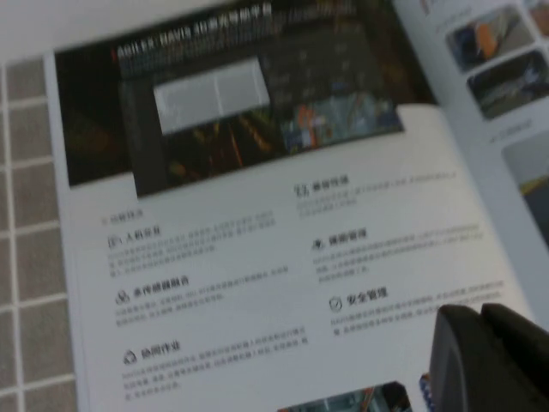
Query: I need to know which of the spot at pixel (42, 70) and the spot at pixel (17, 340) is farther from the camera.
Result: spot at pixel (42, 70)
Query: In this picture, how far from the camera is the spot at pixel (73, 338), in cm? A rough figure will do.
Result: 27
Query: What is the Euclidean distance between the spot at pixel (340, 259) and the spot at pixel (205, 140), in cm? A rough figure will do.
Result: 10
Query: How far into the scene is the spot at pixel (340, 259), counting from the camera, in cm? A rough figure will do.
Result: 27
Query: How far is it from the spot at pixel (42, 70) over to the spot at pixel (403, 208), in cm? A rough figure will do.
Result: 24
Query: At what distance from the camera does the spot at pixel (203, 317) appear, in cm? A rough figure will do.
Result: 26
